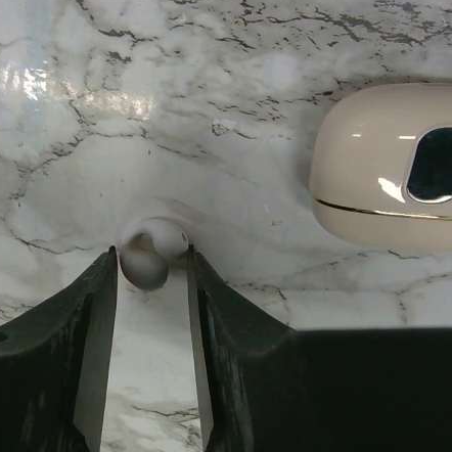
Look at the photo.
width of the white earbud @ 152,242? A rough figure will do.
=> Approx. 20 mm
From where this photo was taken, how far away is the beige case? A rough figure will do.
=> Approx. 98 mm
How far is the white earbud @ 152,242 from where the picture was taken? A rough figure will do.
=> Approx. 148 mm
